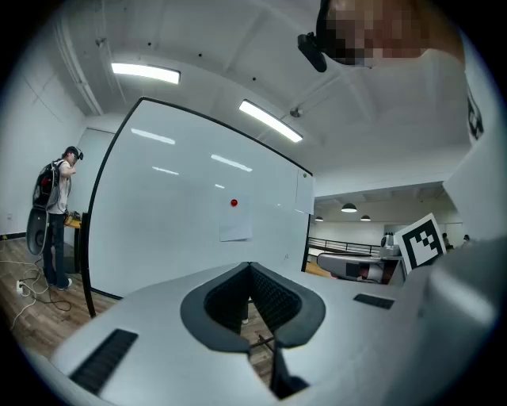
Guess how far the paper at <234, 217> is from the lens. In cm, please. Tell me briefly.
In camera coordinates, the paper at <234, 217> has a depth of 53 cm.
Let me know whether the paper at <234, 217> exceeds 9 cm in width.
Yes
